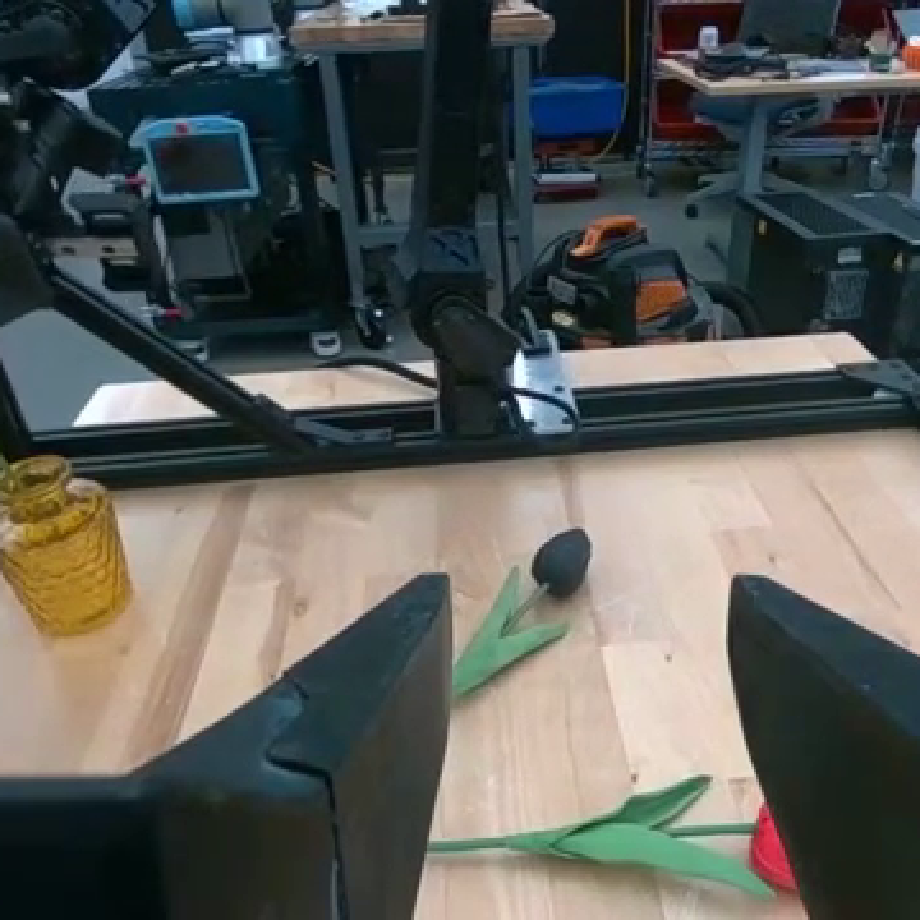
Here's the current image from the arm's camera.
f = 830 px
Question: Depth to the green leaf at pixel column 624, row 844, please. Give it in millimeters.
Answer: 367

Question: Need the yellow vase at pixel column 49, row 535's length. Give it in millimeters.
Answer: 110

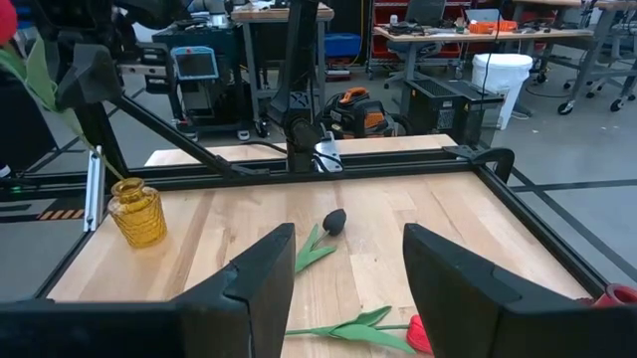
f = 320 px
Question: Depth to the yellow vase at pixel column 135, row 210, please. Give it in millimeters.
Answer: 479

